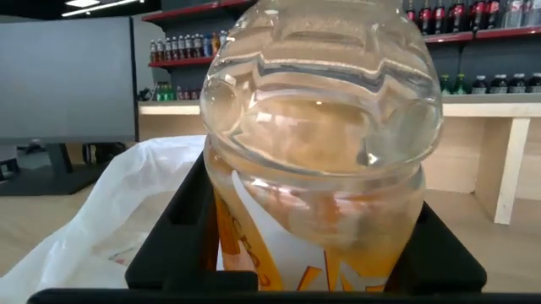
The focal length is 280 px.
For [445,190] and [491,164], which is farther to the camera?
[445,190]

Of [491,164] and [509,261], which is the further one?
[491,164]

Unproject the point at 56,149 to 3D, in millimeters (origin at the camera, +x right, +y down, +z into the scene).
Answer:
(-539, -9, 693)

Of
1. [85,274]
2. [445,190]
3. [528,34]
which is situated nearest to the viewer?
[85,274]

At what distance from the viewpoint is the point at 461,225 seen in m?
0.416

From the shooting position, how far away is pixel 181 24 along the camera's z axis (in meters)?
2.271

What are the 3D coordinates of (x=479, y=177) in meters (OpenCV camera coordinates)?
(0.362, 0.043, 0.471)

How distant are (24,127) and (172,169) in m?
0.464

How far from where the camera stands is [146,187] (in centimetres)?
49.8

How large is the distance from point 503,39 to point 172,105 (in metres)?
1.931

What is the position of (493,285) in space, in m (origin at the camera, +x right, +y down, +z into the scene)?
(0.248, 0.148, 0.303)

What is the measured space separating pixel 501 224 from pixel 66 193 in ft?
2.755

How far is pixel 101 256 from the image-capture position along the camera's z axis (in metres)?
0.375

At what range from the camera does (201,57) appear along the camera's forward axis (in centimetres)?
215.2

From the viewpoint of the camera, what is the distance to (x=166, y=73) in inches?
98.40

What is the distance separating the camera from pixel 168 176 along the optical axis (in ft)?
1.666

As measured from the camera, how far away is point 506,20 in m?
1.501

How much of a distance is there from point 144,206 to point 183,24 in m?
2.179

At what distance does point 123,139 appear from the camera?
641 mm

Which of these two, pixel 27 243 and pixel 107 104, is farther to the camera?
pixel 107 104

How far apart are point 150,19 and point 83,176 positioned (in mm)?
1991

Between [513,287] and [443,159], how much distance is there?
0.246 metres

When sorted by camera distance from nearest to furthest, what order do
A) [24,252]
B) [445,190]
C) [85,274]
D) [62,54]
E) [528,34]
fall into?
[85,274]
[24,252]
[445,190]
[62,54]
[528,34]
